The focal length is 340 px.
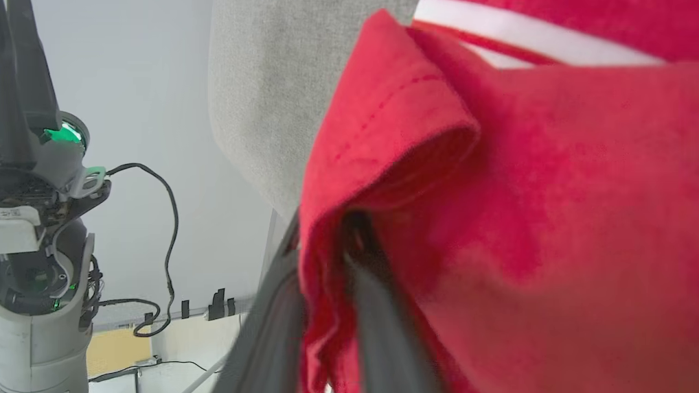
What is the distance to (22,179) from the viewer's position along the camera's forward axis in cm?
16.8

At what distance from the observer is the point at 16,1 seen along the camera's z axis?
0.148 meters

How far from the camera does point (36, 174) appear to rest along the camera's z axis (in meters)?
0.173

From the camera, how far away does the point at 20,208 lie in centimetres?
16.5

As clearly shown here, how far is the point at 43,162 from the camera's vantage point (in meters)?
0.178

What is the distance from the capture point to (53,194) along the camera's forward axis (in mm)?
180

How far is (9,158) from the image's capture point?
0.158 meters

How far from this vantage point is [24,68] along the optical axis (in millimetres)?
158
